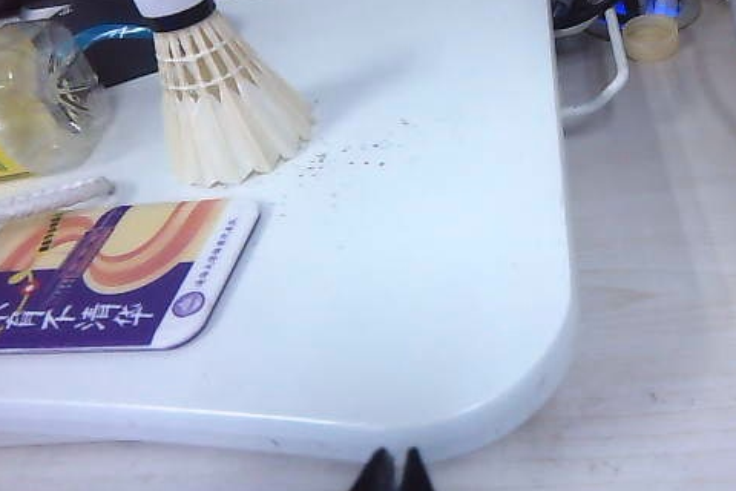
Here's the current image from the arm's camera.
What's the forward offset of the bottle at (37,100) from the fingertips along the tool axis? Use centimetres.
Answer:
20.5 centimetres
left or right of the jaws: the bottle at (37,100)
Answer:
left
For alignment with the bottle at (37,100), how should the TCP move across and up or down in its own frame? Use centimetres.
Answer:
left 17.6 centimetres / down 4.2 centimetres
